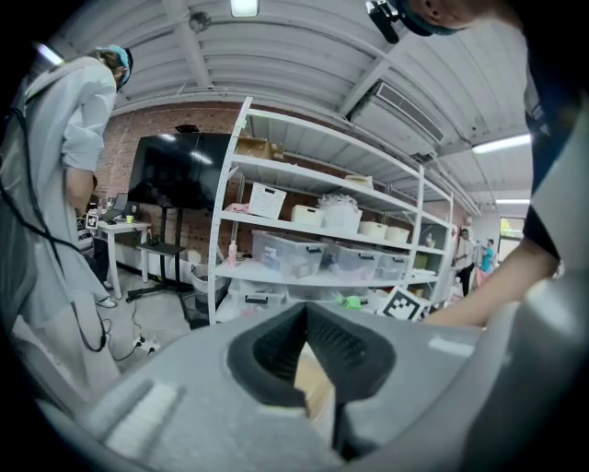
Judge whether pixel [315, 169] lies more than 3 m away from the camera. No
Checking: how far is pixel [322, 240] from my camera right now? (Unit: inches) 64.4 in
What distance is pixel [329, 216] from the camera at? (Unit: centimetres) 119.5 cm
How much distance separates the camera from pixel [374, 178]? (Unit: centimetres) 173.9 cm
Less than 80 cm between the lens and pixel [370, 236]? No
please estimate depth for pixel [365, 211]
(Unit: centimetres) 184.9 cm
